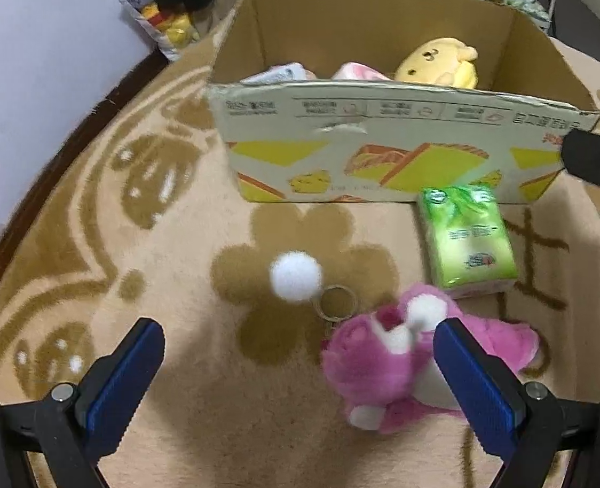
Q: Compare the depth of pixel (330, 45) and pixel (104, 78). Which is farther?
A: Pixel (104, 78).
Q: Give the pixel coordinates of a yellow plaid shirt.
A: Not visible.
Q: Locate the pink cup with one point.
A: Pink cup not visible.
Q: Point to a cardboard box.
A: (389, 156)
